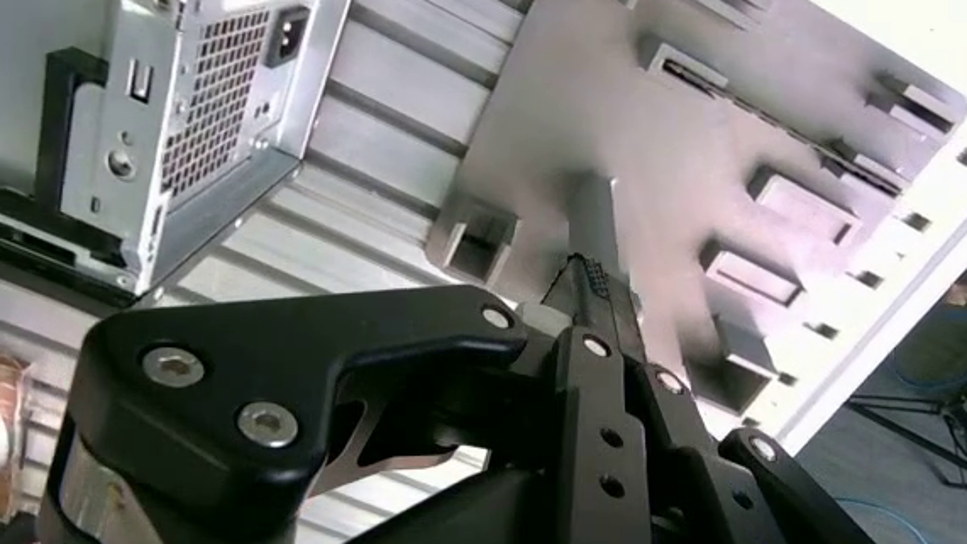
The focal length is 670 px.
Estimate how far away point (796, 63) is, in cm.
32.2
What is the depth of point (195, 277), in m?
0.403
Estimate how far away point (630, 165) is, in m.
0.352
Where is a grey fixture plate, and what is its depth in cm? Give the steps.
Pixel: (578, 109)
Edge pixels: (510, 59), (849, 265)
Apparent size = √((849 − 510)² + (265 − 59)²) = 397 px
Real size ≈ 21.6 cm
Distance from the camera = focal length × real size ÷ apparent size = 670 × 21.6 ÷ 397 = 36.5 cm
